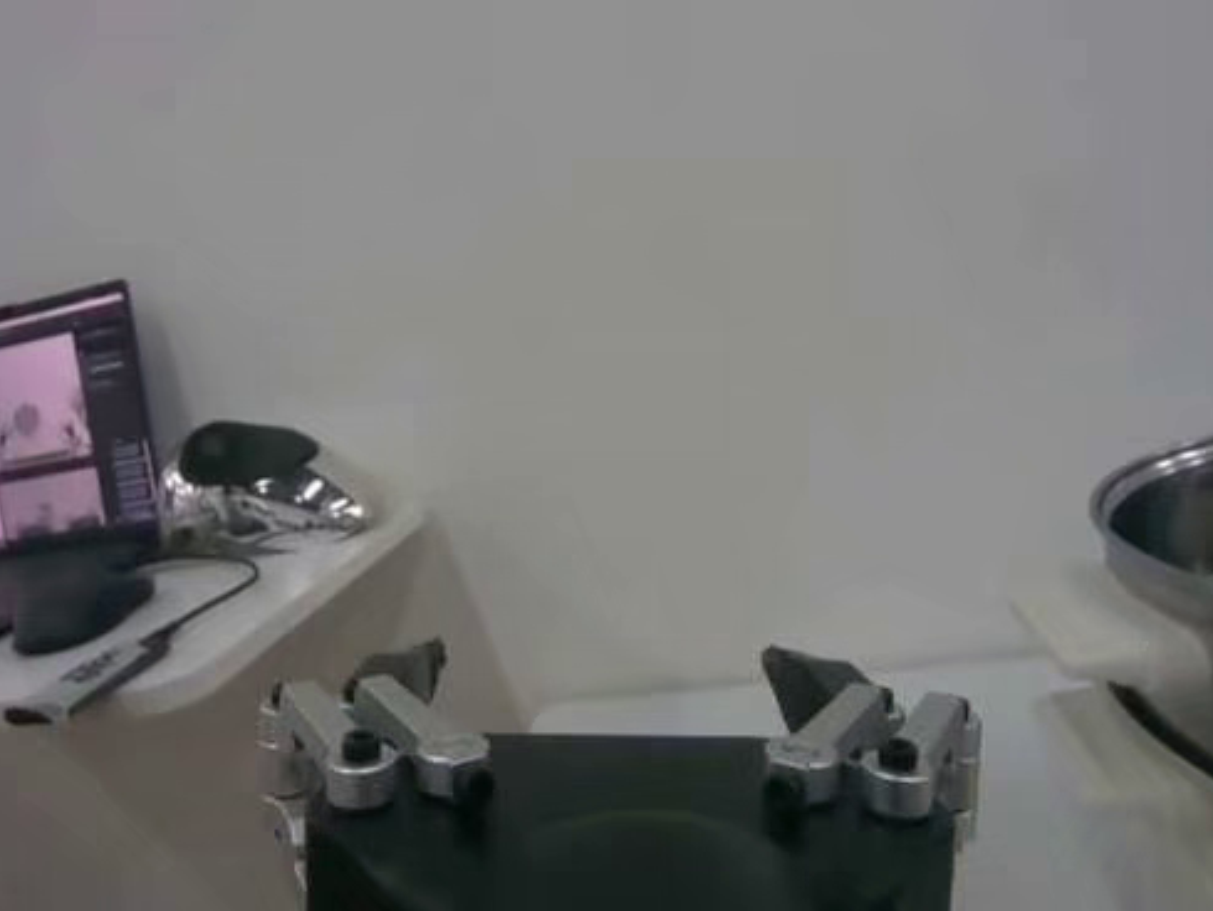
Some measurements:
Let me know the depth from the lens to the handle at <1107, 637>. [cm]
29.6 centimeters
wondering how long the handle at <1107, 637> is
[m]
0.073 meters
